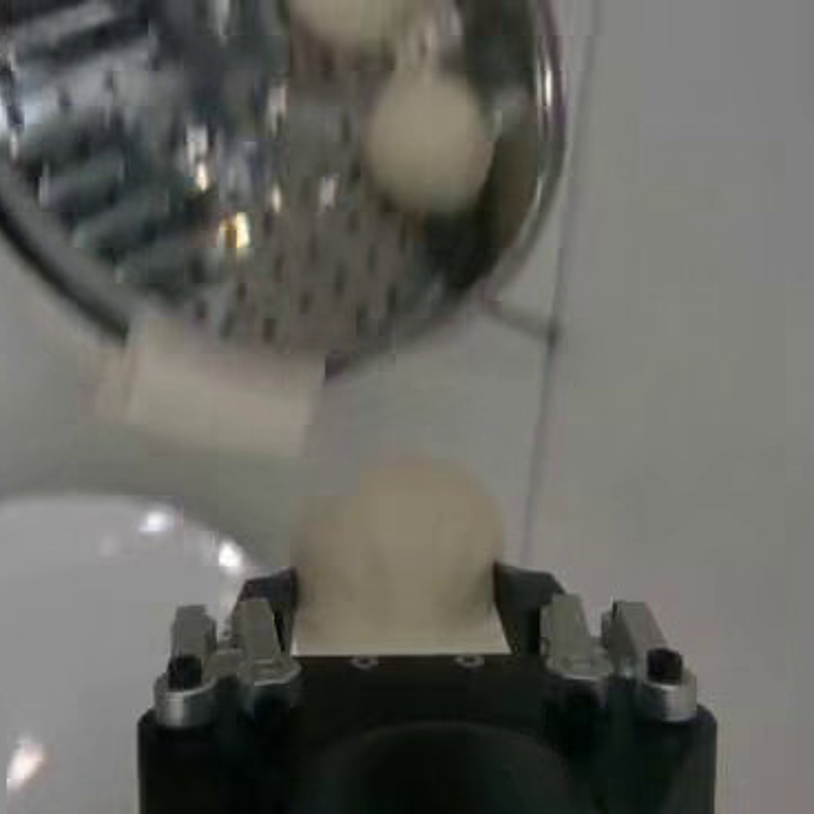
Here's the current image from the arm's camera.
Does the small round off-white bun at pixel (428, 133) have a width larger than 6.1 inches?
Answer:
No
